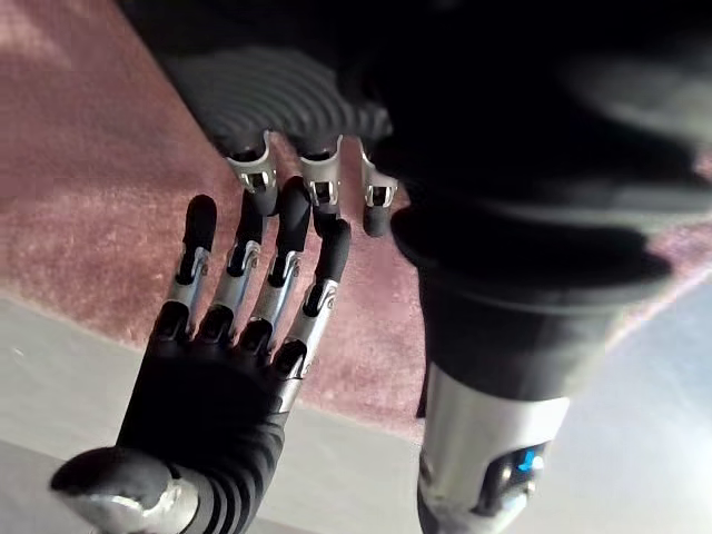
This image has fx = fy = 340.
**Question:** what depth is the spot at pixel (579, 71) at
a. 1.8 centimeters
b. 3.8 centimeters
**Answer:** b.

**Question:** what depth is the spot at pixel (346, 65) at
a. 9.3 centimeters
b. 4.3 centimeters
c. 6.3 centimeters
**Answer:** c.

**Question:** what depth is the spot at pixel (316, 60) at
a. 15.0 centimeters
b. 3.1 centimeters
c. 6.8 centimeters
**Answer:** c.

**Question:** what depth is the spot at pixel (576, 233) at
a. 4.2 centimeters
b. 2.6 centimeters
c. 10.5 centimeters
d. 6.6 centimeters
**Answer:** d.

